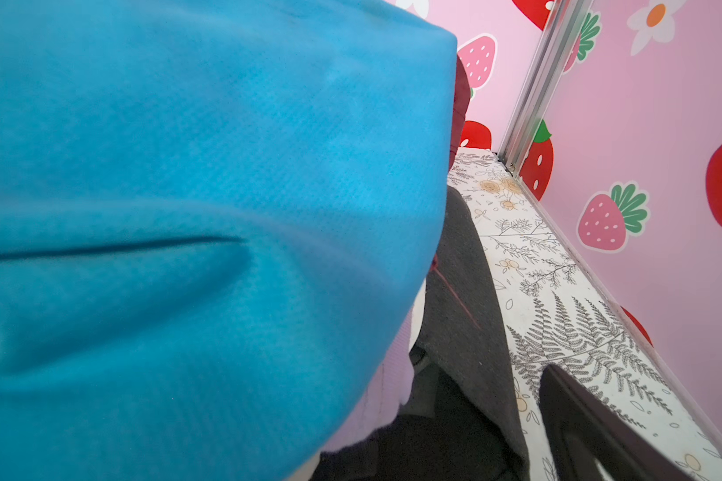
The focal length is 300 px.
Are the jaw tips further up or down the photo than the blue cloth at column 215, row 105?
down
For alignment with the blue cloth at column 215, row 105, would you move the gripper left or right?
left
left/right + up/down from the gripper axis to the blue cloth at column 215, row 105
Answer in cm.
left 3.8 and up 7.8
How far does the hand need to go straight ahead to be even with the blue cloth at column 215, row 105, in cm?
0.7
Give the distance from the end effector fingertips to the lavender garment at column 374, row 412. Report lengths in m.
0.022
